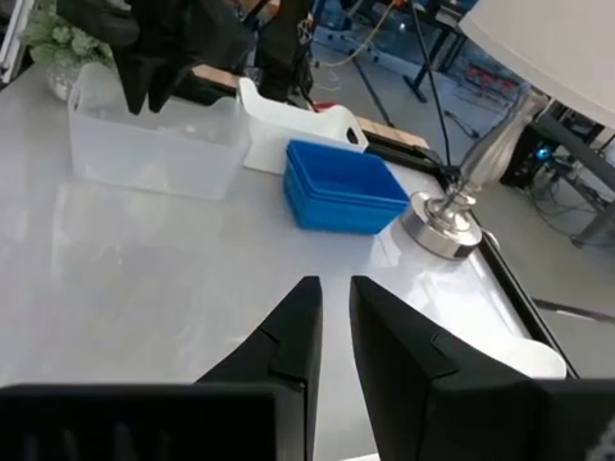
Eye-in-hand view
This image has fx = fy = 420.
Input: how far apart point (x=463, y=138) and point (x=395, y=269)
A) 167.1 centimetres B) 798.7 centimetres C) 1746.0 centimetres D) 365.3 centimetres
Output: D)
Input: Please tell me the depth of point (x=395, y=269) as seen from the camera.
A) 55.0 centimetres B) 27.2 centimetres
Output: A)
Input: So how far away from us is point (x=463, y=138) in this picture?
A) 383.9 centimetres B) 268.8 centimetres
Output: A)
Input: Let me know the depth of point (x=35, y=241).
A) 65.6 centimetres B) 36.8 centimetres C) 208.3 centimetres D) 116.9 centimetres
Output: B)
Input: What's the distance to point (x=146, y=272) from the camera position?
A) 25.9 centimetres B) 39.1 centimetres C) 11.3 centimetres D) 17.1 centimetres
Output: B)
Input: So which is further, point (x=456, y=72) or point (x=309, y=211)?
A) point (x=309, y=211) B) point (x=456, y=72)
Output: B)
Input: How far from the camera would you say point (x=588, y=78) is?
A) 42.2 centimetres B) 15.3 centimetres C) 9.2 centimetres D) 25.4 centimetres
Output: A)
Input: Quick check: how far is point (x=456, y=72) from point (x=588, y=78)?
A) 165.7 centimetres B) 284.5 centimetres C) 488.7 centimetres D) 839.2 centimetres
Output: C)
